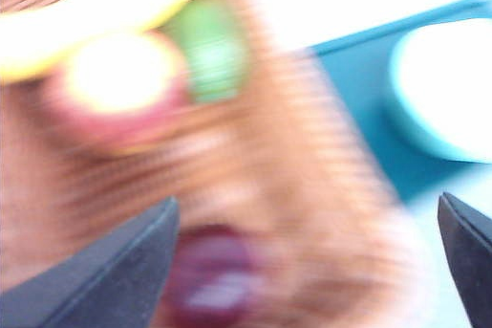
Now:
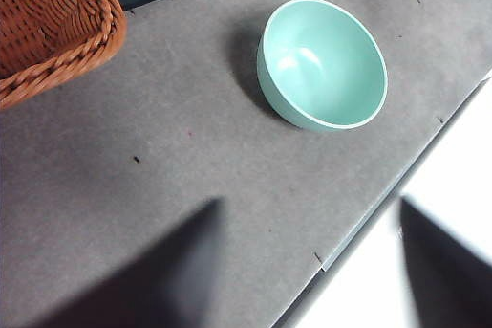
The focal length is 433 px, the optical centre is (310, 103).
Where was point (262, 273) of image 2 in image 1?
out of view
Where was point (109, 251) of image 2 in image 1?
out of view
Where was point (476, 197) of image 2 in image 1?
out of view
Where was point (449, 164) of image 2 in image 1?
out of view
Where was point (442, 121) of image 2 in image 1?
out of view
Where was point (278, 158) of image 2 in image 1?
out of view
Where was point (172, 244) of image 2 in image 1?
on the gripper
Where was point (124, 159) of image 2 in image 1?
out of view
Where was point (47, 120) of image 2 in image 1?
out of view
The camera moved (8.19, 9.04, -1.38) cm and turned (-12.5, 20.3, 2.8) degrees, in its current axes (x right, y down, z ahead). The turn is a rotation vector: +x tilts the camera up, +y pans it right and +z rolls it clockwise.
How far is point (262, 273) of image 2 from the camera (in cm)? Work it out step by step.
Same point in image 1: out of view, so can't triangulate
Depth ≈ 32.3 cm
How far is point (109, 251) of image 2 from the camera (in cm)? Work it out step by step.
Same point in image 1: out of view, so can't triangulate
Depth ≈ 28.1 cm
